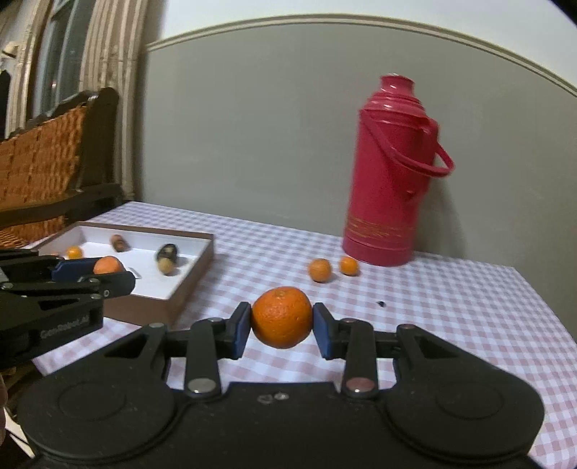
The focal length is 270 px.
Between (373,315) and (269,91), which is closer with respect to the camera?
(373,315)

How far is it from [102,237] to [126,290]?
0.386 m

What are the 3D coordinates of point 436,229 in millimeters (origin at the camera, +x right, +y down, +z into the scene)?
(372, -35, 571)

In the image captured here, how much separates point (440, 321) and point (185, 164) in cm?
75.1

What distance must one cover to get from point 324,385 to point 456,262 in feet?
2.003

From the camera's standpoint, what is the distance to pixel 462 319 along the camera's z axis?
12.84 inches

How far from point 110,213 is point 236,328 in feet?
2.434

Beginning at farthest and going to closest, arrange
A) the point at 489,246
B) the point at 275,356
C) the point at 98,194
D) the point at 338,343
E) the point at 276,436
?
1. the point at 98,194
2. the point at 489,246
3. the point at 275,356
4. the point at 338,343
5. the point at 276,436

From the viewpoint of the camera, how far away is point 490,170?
47.7 cm

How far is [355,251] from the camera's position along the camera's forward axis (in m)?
0.510

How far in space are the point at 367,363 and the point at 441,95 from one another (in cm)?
64.4

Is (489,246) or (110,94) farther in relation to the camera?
(110,94)

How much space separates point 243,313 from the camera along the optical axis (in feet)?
0.398

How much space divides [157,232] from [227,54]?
0.521 m

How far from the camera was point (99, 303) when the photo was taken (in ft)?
0.399

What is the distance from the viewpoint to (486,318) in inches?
12.74

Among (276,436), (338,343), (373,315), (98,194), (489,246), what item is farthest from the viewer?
(98,194)

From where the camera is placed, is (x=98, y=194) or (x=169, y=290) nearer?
(x=169, y=290)

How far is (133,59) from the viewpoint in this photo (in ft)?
2.061

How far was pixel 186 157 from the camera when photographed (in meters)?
0.735

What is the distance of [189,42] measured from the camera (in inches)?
23.83

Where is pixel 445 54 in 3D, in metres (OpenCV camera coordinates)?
(0.382, -0.443, 0.422)

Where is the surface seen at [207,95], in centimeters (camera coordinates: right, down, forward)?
(-20.8, -41.5, 65.0)
